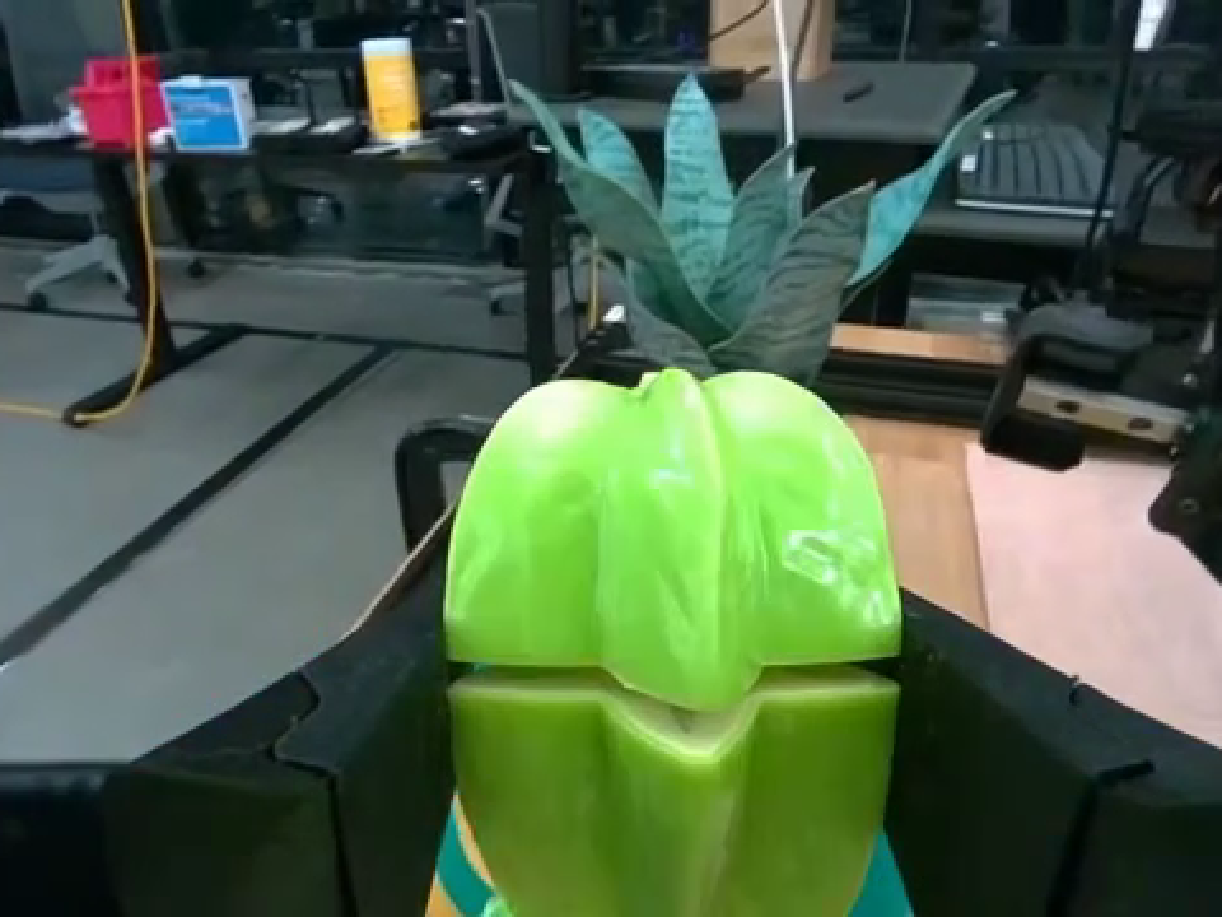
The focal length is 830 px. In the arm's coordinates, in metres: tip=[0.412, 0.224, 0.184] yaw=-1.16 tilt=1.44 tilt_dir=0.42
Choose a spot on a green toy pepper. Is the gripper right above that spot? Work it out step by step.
Green toy pepper: pixel (668, 599)
Going straight down, the gripper lands at: (661, 610)
Offset right in the image ≈ -0.001 m
Offset up in the image ≈ -0.022 m
Image right, in the arm's axes = (cos(yaw), sin(yaw)) = (cos(-1.16), sin(-1.16)) = (0.399, -0.917)
Image up, in the arm's axes = (-sin(yaw), cos(yaw)) = (0.917, 0.399)
Move = offset right × image right + offset up × image up = -0.001 × (0.399, -0.917) + (-0.022) × (0.917, 0.399) = (-0.021, -0.008) m
Target = tip + move = (0.412, 0.224) + (-0.021, -0.008) = (0.391, 0.216) m
Length of the move = √((-0.021)² + (-0.008)²) = 0.022 m
Lined up (within 0.02 m)? 0.022 ≥ 0.02, so no
